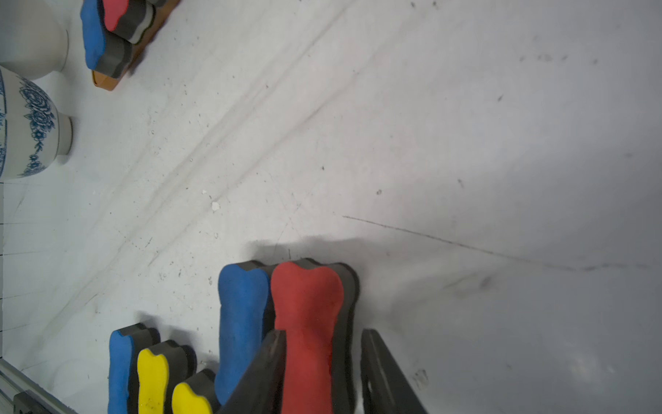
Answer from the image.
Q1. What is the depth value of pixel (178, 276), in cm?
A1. The depth is 16.3 cm.

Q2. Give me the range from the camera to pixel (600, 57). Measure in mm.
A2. It's roughly 74 mm from the lens.

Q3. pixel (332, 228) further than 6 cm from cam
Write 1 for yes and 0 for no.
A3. 1

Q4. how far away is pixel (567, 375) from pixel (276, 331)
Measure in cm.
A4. Looks like 9.2 cm.

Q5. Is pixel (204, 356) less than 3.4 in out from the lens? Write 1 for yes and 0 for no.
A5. 0

